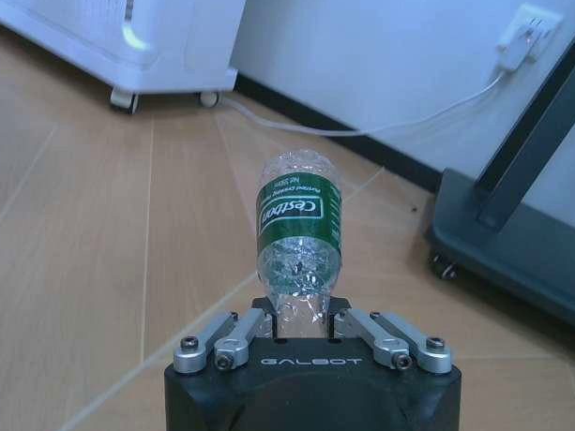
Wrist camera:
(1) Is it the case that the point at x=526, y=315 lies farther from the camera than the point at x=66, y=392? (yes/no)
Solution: Yes.
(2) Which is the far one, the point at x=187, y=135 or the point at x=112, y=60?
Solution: The point at x=187, y=135.
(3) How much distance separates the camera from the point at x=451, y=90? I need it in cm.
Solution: Approximately 85.5 centimeters.
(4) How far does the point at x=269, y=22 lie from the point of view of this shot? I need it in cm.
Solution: Approximately 100.4 centimeters.
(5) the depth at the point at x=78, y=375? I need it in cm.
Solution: Approximately 25.9 centimeters.
